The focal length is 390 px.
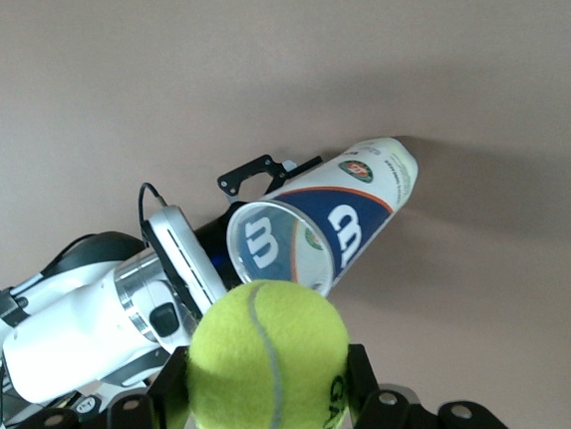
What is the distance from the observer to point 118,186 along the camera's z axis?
678mm

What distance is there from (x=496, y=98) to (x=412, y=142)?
82 mm

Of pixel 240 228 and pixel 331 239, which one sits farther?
pixel 240 228

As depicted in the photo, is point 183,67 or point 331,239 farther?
point 183,67

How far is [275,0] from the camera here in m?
0.400

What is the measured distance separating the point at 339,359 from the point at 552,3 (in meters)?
0.315

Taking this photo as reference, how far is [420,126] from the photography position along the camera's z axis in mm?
369

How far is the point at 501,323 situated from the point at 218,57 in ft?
1.431

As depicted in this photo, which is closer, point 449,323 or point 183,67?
point 449,323

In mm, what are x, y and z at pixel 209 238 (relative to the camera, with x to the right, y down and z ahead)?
(-61, 20, 311)

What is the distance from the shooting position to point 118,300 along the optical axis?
0.317 meters

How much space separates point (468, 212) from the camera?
14.67 inches

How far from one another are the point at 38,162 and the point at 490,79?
0.839 meters

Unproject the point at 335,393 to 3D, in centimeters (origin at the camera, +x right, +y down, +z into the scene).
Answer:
(1.7, 6.1, 12.9)

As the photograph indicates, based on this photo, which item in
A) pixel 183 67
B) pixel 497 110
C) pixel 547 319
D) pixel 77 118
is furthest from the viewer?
pixel 77 118

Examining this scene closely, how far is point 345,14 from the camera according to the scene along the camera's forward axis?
368 mm

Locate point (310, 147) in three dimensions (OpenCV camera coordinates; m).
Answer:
(0.029, -0.077, 0.442)

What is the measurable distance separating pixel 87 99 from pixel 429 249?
575 millimetres

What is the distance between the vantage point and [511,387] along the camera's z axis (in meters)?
0.414

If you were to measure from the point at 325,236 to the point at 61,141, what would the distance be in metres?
0.678

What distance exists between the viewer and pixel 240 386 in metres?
0.123

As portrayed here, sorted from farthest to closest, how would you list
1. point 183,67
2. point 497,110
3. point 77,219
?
point 77,219, point 183,67, point 497,110

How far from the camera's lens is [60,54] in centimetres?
63.0
